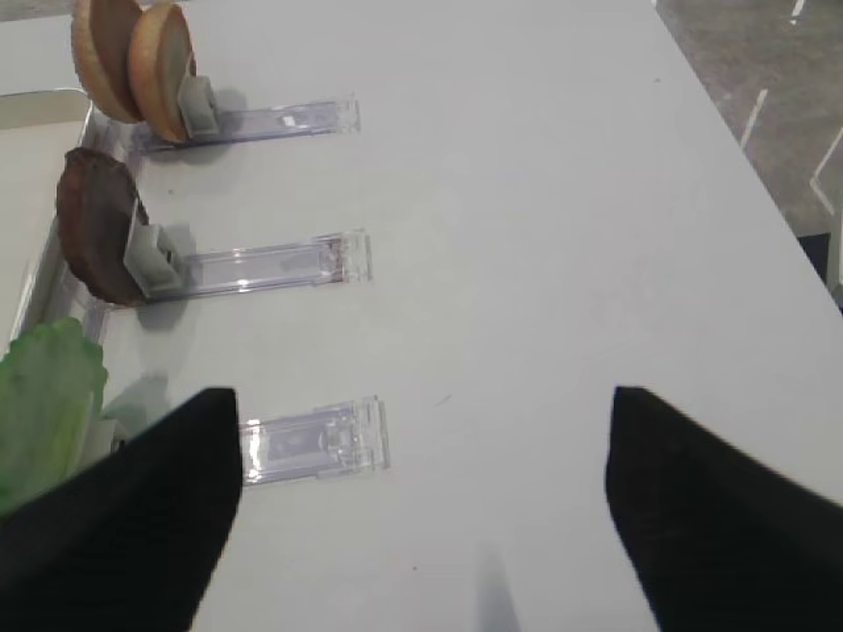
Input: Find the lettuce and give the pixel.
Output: [45, 396]
